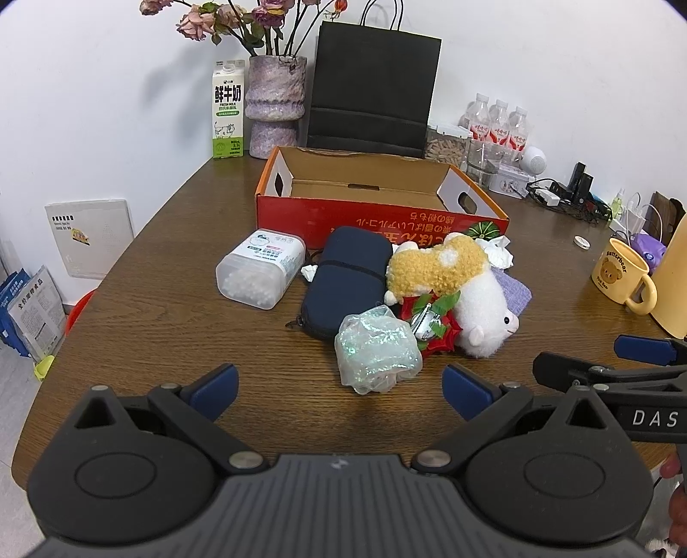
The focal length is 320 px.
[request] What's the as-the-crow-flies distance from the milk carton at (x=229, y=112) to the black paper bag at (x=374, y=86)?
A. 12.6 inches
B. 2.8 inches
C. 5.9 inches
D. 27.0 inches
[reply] A. 12.6 inches
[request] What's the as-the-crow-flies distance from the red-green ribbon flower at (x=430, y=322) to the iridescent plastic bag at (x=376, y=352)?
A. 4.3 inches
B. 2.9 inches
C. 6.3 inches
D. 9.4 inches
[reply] B. 2.9 inches
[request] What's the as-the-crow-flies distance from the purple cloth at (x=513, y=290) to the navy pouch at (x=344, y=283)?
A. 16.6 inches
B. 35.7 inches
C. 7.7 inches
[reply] C. 7.7 inches
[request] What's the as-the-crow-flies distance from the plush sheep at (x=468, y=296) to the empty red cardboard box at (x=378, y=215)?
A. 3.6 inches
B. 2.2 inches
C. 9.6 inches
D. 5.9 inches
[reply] D. 5.9 inches
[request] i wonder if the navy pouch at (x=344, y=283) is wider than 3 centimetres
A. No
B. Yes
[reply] B. Yes
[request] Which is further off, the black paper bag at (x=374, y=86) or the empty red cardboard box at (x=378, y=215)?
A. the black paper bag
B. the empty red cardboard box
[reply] A. the black paper bag
